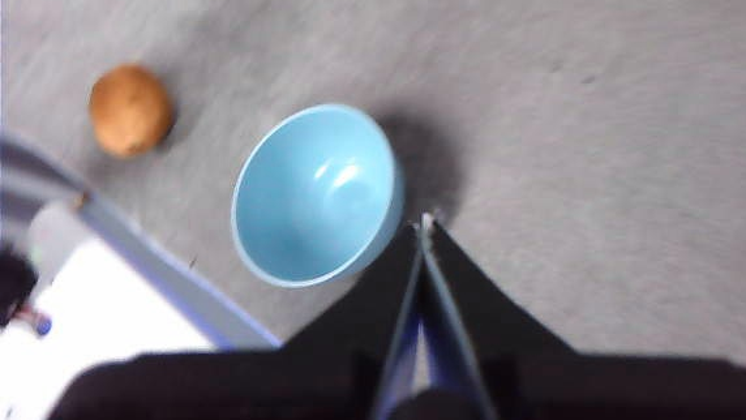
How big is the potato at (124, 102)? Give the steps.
True size ~ 7.6 cm
Edges: (110, 72), (148, 149)
Size in the image = sqrt((148 - 110)**2 + (149 - 72)**2) = 86 px
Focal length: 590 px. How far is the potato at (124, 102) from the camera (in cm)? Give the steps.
Depth = focal length * true size / size in the image = 590 * 7.6 / 86 = 52.1 cm
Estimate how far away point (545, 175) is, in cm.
37.8
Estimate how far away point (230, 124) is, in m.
0.51
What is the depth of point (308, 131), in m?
0.42
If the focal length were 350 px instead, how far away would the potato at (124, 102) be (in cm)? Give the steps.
Depth = focal length * true size / size in the image = 350 * 7.6 / 86 = 30.9 cm
